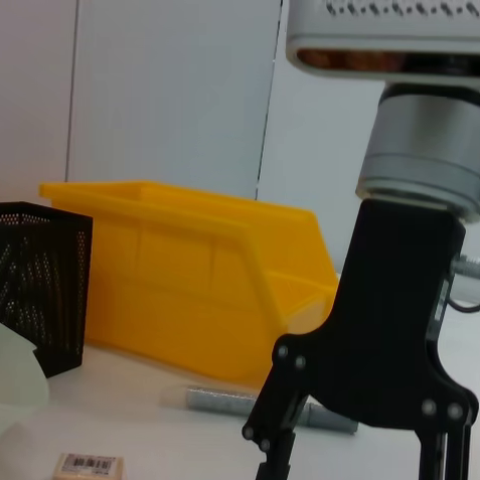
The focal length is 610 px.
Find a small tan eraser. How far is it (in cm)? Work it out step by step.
Position in the image: (88, 464)
Opposite edges: (55, 467), (124, 467)
Size in the image = 124 − 55 = 69 px
Actual size ≈ 3.3 cm
Depth = focal length × actual size / size in the image = 610 × 3.3 / 69 = 29.2 cm
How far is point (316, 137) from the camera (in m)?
0.90
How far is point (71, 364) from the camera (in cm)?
44.2
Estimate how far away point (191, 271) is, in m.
0.44
